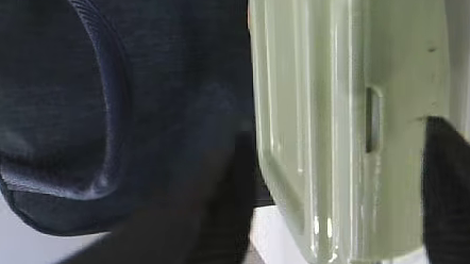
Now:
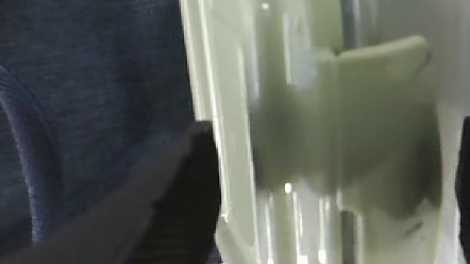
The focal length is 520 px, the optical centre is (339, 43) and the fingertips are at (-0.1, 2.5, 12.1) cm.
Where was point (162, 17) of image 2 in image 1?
out of view
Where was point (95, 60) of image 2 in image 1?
[163, 13]
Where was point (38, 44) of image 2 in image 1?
out of view
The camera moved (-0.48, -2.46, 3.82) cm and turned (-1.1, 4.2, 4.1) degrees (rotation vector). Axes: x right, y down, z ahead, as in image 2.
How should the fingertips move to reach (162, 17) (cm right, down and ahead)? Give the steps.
Match in image 1: out of view, so can't triangulate
Depth ≈ 28.4 cm
Right of the camera = (x - centre x) * depth / focal length = (162 - 339) * 28.4 / 520 = -9.7 cm
Down from the camera = (y - centre y) * depth / focal length = (17 - 43) * 28.4 / 520 = -1.4 cm
Offset = (right, down, depth) - fingertips = (-9.7, -1.4, 28.4) - (-0.1, 2.5, 12.1) = (-9.6, -3.9, 16.3) cm
Is that point where the fingertips would close? no
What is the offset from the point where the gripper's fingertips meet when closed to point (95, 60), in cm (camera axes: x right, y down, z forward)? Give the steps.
Match in image 1: (163, 13)
Lens distortion: small
Without the rotation = (163, 13) rotated by (1.1, -4.2, -4.1) degrees = (117, 16)
Parallax in y = 16 - 60 = -44 px
Pixels from centre = 16 - 43 = -27 px
Depth = (focal length * move down - pixels from centre * move ahead) / parallax = (520 * (-2.46) - (-27) * 3.82) / (-44) = (-1279.2 - (-103.14)) / (-44) = -1176.06 / (-44) = 26.7 cm
Right of the camera = (x - centre x) * depth / focal length = (95 - 339) * 26.7 / 520 = -12.5 cm
Down from the camera = (y - centre y) * depth / focal length = (60 - 43) * 26.7 / 520 = 0.9 cm
Offset = (right, down, depth) - fingertips = (-12.5, 0.9, 26.7) - (-0.1, 2.5, 12.1) = (-12.4, -1.6, 14.6) cm
Is that point where the fingertips would close? no
